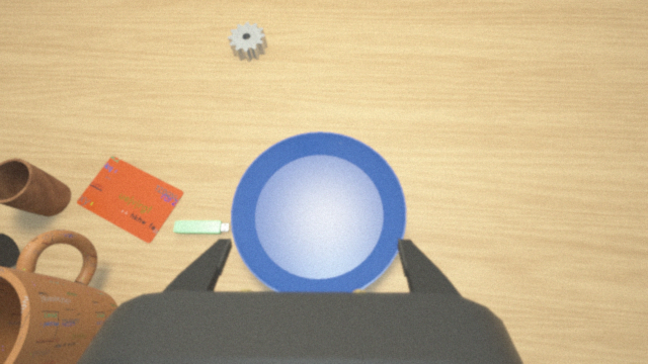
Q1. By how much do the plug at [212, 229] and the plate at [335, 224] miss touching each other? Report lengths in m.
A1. about 0.012 metres

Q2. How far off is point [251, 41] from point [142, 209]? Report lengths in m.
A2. about 0.196 metres

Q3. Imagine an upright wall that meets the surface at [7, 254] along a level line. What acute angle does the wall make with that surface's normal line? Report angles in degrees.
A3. about 90°

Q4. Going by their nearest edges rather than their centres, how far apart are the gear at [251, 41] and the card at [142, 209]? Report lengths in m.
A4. about 0.149 metres

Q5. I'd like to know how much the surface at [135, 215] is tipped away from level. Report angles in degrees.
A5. about 0°

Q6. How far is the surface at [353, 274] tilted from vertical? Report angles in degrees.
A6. about 59°

